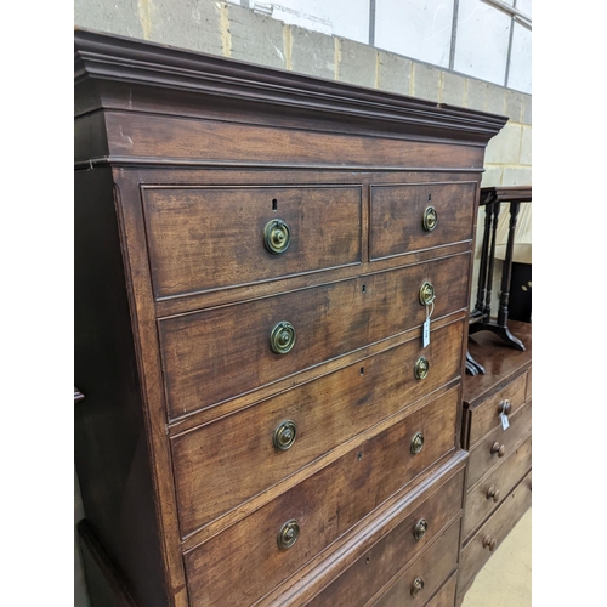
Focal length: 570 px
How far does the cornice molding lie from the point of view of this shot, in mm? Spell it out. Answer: One thousand one hundred twenty-eight millimetres.
